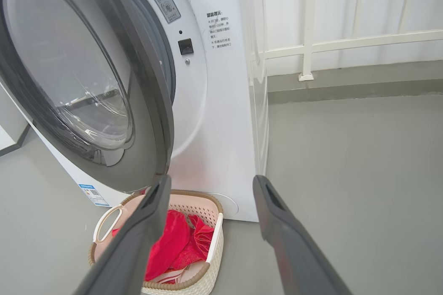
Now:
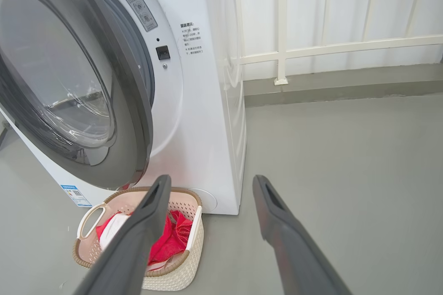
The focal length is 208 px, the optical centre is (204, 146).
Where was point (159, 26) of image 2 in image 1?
[182, 16]
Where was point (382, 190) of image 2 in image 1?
[423, 200]
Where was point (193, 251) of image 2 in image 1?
[213, 261]
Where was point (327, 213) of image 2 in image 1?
[361, 224]
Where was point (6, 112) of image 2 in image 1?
[24, 110]
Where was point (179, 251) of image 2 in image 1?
[197, 259]
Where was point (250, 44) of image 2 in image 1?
[272, 38]
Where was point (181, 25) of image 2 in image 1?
[207, 15]
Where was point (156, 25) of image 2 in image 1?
[178, 16]
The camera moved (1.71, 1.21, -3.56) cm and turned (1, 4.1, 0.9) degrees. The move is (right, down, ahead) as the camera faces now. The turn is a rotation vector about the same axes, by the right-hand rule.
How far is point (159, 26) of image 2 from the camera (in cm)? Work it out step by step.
Same point in image 1: (182, 16)
Lens distortion: small
Without the rotation = (182, 16) rotated by (-1, -4.1, -0.9) degrees = (165, 20)
Parallax in x = 165 - 159 = 6 px, too small to triangulate
Depth by eye ≈ 34.6 cm
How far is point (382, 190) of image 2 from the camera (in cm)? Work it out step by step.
Same point in image 1: (423, 200)
Lens distortion: too large to triangulate
Depth by eye ≈ 56.4 cm
